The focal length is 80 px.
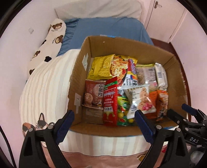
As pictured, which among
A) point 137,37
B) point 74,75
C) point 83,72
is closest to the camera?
point 74,75

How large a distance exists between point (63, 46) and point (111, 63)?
88.7 centimetres

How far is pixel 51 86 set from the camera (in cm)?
26.4

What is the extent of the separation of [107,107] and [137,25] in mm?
1257

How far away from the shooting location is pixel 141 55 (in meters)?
0.246

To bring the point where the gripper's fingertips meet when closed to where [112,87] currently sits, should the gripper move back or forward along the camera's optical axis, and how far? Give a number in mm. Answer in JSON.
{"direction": "forward", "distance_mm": 92}

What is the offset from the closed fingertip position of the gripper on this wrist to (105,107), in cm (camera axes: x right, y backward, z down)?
(0.5, -9.4, 2.2)

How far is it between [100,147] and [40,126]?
0.245 metres

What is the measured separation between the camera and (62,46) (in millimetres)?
801

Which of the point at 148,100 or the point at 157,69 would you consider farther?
the point at 157,69

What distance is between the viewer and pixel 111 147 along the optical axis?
0.212 meters

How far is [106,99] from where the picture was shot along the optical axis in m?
0.226

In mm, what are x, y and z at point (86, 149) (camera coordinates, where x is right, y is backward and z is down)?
(-57, -213, 215)

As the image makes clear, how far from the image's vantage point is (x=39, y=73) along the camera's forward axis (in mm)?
303

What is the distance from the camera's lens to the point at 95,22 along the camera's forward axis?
2.937 ft

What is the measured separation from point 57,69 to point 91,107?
21.5 cm

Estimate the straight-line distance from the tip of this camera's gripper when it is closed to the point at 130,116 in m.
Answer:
0.095

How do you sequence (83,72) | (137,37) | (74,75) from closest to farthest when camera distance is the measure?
1. (74,75)
2. (83,72)
3. (137,37)

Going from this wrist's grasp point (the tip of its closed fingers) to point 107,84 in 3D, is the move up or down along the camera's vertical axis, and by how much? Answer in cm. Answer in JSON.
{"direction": "up", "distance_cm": 4.6}

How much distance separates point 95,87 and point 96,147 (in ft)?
0.681

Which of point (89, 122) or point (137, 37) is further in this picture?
point (137, 37)

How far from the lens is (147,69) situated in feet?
0.809

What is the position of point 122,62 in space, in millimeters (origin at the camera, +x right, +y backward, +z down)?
(63, -247, -84)

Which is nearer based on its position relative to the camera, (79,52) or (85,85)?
(79,52)

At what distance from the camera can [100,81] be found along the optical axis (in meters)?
0.251

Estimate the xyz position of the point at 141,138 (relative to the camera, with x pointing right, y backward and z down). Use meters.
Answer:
(0.134, -0.217, 0.178)

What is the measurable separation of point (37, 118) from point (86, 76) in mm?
269
